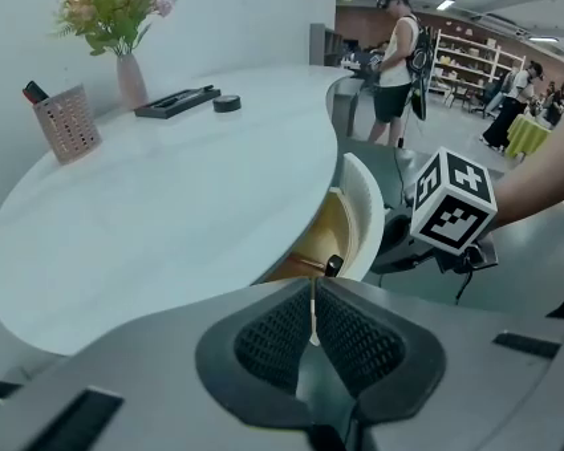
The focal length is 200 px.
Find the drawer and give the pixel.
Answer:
(357, 215)

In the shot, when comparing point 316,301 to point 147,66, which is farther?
point 147,66

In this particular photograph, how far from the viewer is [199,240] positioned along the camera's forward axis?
0.133 meters

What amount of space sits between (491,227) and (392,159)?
167.9cm

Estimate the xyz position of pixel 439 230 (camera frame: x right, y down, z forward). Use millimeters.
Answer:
(151, 11, 162)

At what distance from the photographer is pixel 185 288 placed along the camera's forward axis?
0.111 meters

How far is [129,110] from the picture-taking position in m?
0.365

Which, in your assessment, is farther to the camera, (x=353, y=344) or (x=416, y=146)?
(x=416, y=146)

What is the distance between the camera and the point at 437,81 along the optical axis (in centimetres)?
339.7

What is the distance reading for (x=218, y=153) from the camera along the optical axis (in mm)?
210

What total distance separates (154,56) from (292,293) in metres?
0.760

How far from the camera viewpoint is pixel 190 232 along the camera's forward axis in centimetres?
13.8

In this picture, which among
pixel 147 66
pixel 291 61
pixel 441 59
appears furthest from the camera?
pixel 441 59

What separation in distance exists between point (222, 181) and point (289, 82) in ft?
1.479

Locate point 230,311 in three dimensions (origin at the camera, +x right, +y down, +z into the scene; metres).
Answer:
(-0.021, 0.035, 0.083)

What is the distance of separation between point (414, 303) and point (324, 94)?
417 millimetres

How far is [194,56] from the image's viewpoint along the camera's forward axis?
0.560m

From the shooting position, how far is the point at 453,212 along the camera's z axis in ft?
0.476
